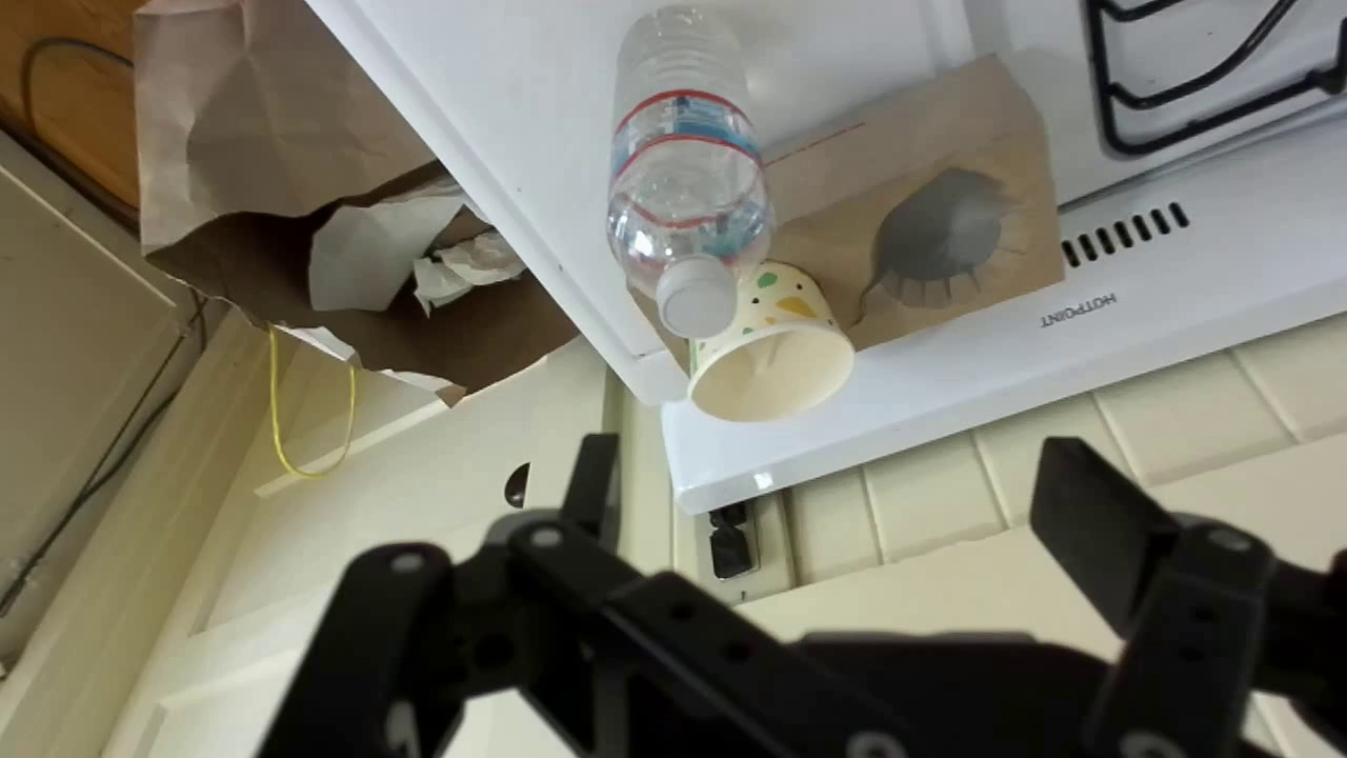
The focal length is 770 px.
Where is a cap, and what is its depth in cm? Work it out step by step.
Position in the image: (695, 291)
Opposite edges: (696, 256), (696, 338)
Size in the image = 338 - 256 = 82 px
Physical size ≈ 2.7 cm
Depth = focal length * physical size / size in the image = 770 * 2.7 / 82 = 25.4 cm
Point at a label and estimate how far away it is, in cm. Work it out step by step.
Position in the image: (685, 114)
Opposite edges: (612, 139), (748, 122)
Size in the image = sqrt((748 - 612)^2 + (139 - 122)^2) = 137 px
Physical size ≈ 5.0 cm
Depth = focal length * physical size / size in the image = 770 * 5.0 / 137 = 28.1 cm
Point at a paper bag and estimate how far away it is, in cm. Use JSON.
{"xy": [278, 143], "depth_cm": 57.7}
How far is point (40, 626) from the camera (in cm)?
122.8
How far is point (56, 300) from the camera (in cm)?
150.2
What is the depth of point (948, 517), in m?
0.520
